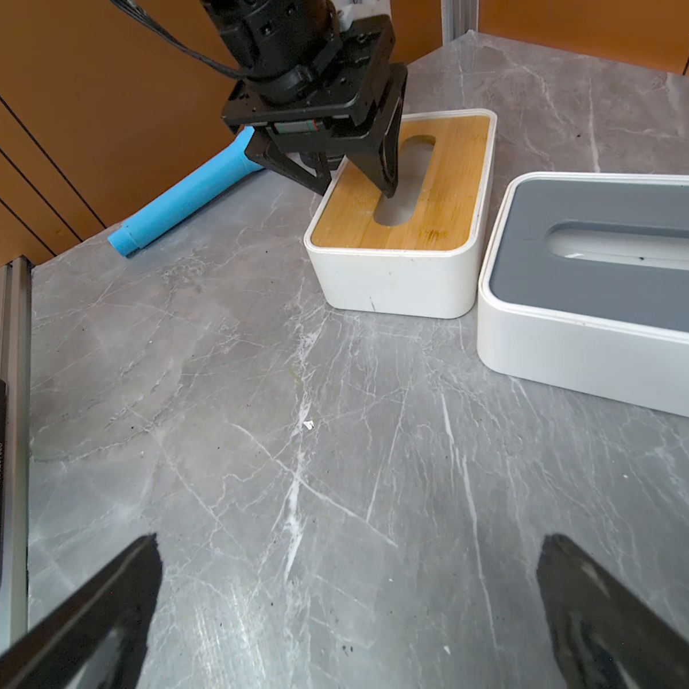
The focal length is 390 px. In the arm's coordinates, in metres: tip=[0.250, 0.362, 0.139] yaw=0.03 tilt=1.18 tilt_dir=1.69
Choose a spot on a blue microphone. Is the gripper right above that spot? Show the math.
Blue microphone: at (180, 200)
Where the gripper would land: (408, 623)
Offset right in the picture ~ -0.223 m
Offset up in the picture ~ 0.372 m
Picture right, in the arm's axes = (cos(yaw), sin(yaw)) = (cos(0.03), sin(0.03)) = (1.000, 0.030)
Picture up, in the arm's axes = (-sin(yaw), cos(yaw)) = (-0.030, 1.000)
Move = offset right * picture right + offset up * picture up = -0.223 * (1.000, 0.030) + 0.372 * (-0.030, 1.000) = (-0.234, 0.365) m
Goal = tip + move = (0.250, 0.362) + (-0.234, 0.365) = (0.016, 0.727) m
Length of the move = sqrt((-0.234)**2 + 0.365**2) = 0.434 m
Lined up (within 0.02 m)? 0.434 >= 0.02, so no
